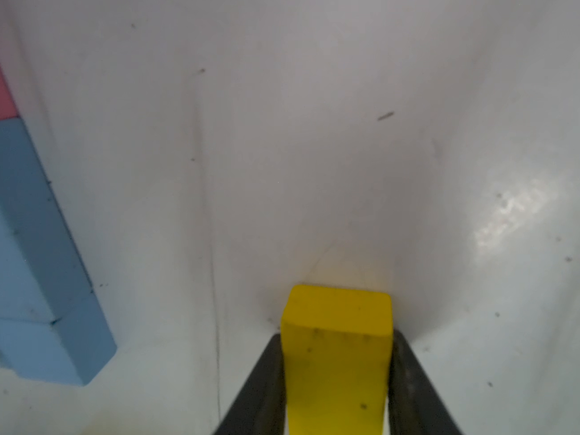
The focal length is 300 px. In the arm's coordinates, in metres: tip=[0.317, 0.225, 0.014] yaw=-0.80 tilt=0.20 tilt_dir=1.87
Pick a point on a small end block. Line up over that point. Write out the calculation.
Small end block: pixel (337, 319)
Going straight down, the gripper lands at: (336, 353)
Offset right in the picture ≈ 0.002 m
Offset up in the picture ≈ 0.019 m
Picture right, in the arm's axes = (cos(yaw), sin(yaw)) = (cos(-0.80), sin(-0.80)) = (0.697, -0.717)
Picture up, in the arm's axes = (-sin(yaw), cos(yaw)) = (0.717, 0.697)
Move = offset right · picture right + offset up · picture up = 0.002 · (0.697, -0.717) + 0.019 · (0.717, 0.697) = (0.015, 0.012) m
Target = tip + move = (0.317, 0.225) + (0.015, 0.012) = (0.332, 0.237) m
Distance to move = √(0.015² + 0.012²) = 0.019 m
Lined up already (within 0.02 m)? 0.019 < 0.02, so yes
